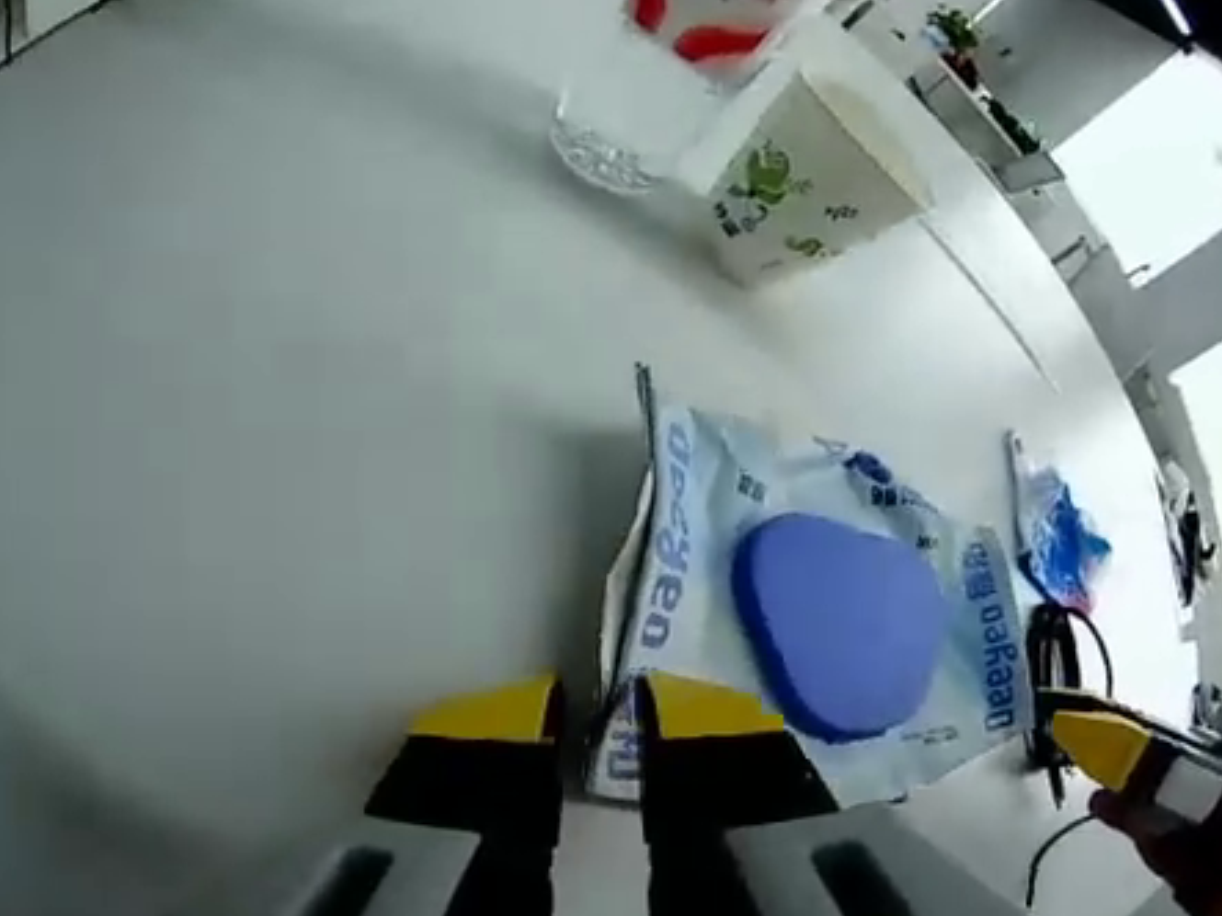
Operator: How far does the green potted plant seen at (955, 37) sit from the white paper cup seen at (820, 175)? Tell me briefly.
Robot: Estimated: 380.6 cm.
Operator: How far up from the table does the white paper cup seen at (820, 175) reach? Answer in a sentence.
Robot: Its top is 8.3 cm up.
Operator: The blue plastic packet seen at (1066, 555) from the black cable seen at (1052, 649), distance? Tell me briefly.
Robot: Roughly 9.1 cm in a straight line.
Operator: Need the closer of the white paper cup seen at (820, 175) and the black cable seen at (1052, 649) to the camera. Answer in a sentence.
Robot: The white paper cup is closest.
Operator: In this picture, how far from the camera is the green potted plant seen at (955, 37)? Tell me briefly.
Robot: Estimated at 244.6 cm.
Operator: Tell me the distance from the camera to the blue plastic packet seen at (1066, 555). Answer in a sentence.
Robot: The depth is 31.5 cm.
